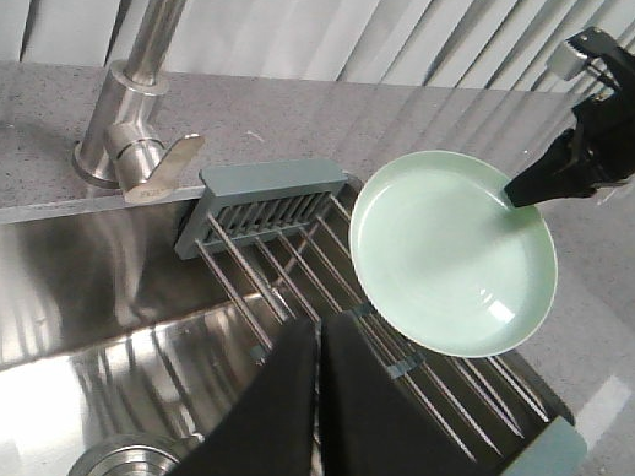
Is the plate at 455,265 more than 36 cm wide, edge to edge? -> No.
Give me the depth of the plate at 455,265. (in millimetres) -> 518 mm.
